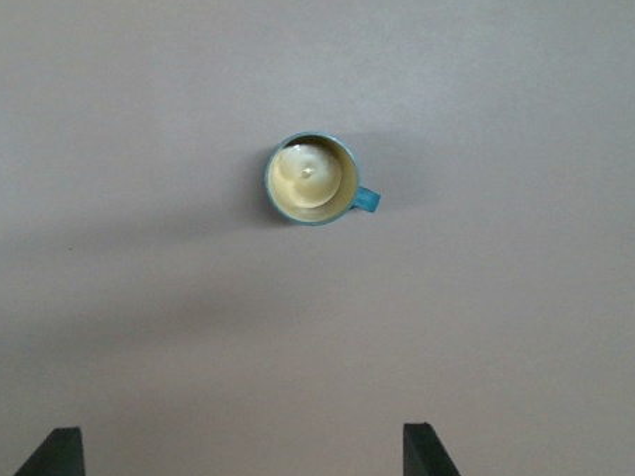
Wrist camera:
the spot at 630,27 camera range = 55.8 centimetres
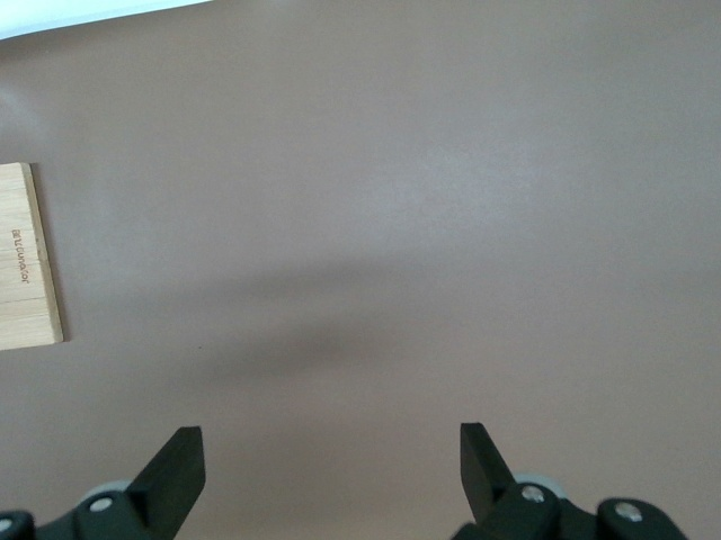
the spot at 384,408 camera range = 57.1 centimetres
